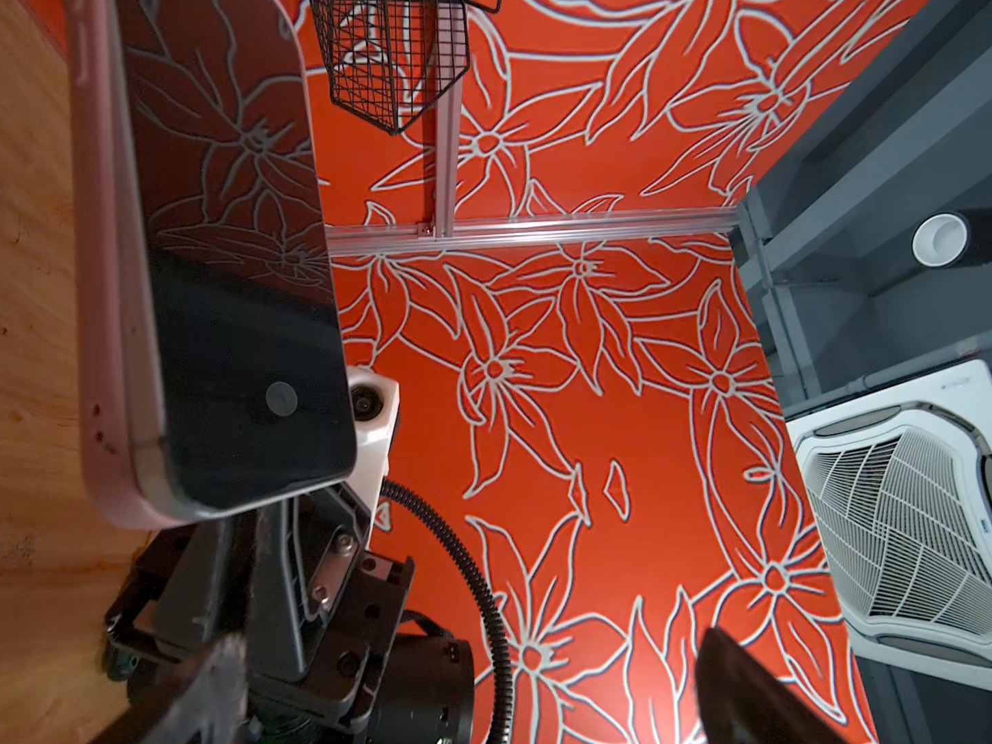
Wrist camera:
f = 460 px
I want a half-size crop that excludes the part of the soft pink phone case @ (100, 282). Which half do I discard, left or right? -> Left
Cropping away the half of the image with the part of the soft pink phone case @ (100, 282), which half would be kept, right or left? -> Right
